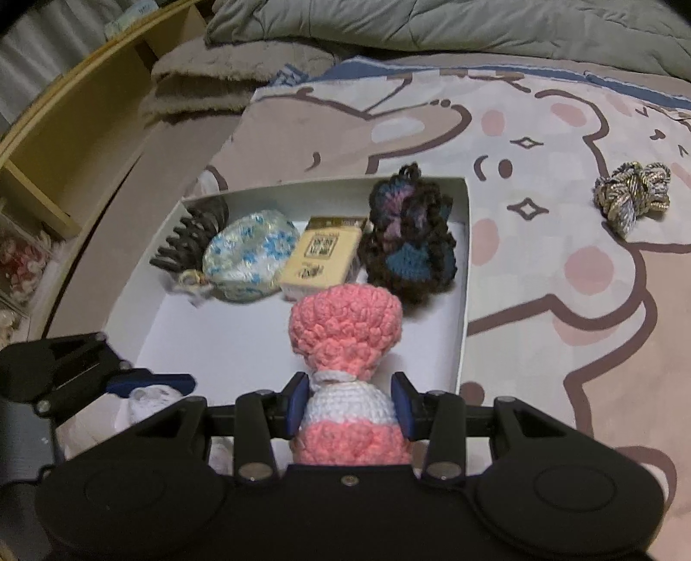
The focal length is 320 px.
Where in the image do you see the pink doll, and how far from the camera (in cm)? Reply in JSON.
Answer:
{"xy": [346, 332], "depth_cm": 13.6}

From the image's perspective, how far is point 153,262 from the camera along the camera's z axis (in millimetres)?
283

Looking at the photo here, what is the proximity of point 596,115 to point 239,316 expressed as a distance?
1.538ft

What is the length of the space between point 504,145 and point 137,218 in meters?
0.57

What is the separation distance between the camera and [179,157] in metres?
0.52

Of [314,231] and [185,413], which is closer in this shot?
[185,413]

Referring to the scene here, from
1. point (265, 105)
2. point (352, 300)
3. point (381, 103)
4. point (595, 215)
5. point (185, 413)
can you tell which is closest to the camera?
point (185, 413)

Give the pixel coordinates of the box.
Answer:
(465, 268)

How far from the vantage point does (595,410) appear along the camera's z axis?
0.15m

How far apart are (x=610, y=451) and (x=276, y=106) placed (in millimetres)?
526

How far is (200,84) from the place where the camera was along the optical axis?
1.735 ft

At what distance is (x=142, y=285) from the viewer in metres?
0.30

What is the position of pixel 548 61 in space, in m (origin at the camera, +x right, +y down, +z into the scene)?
(0.345, -0.421, 0.371)

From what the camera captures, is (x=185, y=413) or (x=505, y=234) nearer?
(x=185, y=413)

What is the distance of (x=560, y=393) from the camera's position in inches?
6.58

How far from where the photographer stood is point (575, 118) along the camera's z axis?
0.882ft

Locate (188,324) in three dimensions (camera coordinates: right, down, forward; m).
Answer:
(-0.164, 0.025, 0.291)

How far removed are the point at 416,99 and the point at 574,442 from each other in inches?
16.74

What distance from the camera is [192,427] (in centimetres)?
7.1
